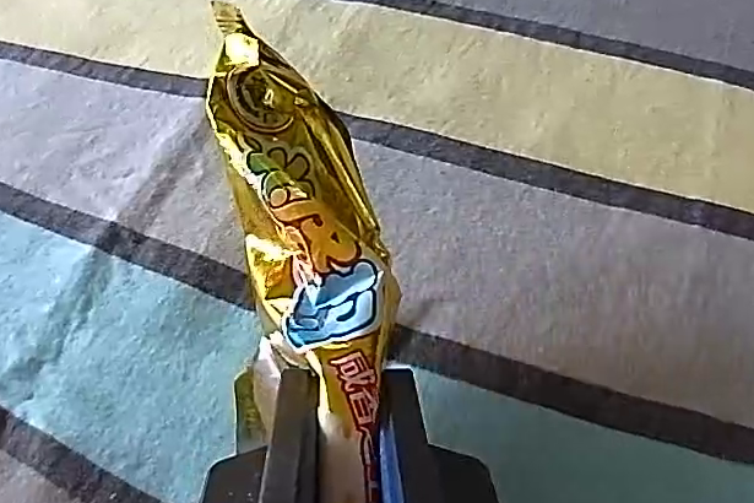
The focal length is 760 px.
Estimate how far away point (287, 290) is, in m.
0.13
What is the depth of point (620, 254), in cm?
14.9
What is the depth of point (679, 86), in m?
0.18
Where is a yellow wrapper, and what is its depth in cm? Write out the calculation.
Location: (318, 260)
Endpoints: (266, 333), (394, 312)
Size in pixels = sqrt((394 - 266)^2 + (333 - 312)^2) = 130 px
True size ≈ 2.2 cm
Distance = focal length * true size / size in pixels = 760 * 2.2 / 130 = 12.9 cm
